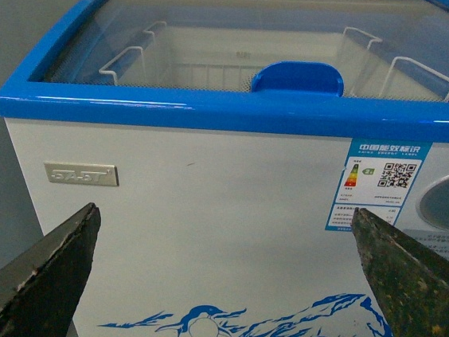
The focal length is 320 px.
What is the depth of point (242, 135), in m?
0.262
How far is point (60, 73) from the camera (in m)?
0.303
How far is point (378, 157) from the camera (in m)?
0.262
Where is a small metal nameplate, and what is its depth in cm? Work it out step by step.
Pixel: (60, 173)
Opposite edges: (46, 172), (117, 175)
Apparent span = sqrt((117 - 46)^2 + (175 - 172)^2) = 71 px
Real span: about 6.9 cm
Depth = focal length * real span / apparent span = 320 * 6.9 / 71 = 31.1 cm
